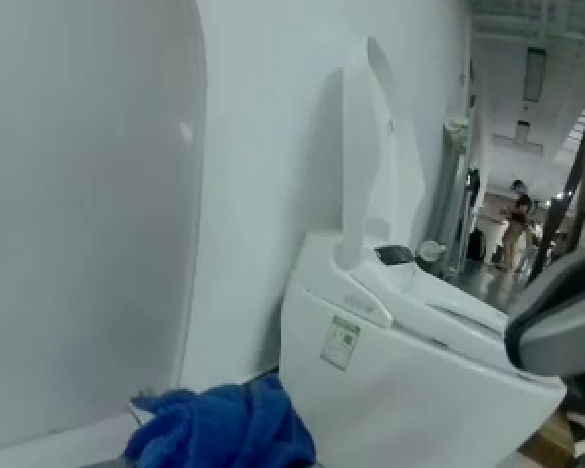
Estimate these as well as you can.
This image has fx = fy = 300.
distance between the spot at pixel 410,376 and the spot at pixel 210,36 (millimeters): 674
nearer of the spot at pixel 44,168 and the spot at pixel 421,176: spot at pixel 44,168
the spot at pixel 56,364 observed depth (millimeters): 117
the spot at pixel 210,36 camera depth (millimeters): 463
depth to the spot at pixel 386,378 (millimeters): 547
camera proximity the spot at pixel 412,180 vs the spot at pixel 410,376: spot at pixel 410,376
